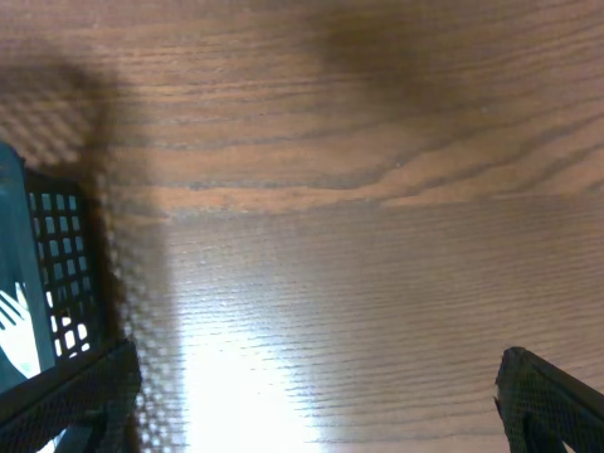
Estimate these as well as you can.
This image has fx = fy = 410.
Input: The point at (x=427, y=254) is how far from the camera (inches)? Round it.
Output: It's 11 in away.
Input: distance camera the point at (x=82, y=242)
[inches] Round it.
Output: Maybe 10 in.
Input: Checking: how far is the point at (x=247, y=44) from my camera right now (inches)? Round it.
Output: Maybe 10 in.
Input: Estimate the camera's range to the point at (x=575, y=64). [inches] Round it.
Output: Somewhere near 11 in.
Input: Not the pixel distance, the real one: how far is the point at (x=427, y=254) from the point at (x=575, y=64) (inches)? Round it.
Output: About 7 in.
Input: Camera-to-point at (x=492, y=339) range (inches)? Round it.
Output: It's roughly 11 in from the lens.
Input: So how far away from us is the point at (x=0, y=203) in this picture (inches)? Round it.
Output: Roughly 10 in.
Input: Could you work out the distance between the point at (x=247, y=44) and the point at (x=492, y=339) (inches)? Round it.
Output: Around 10 in, point to point.
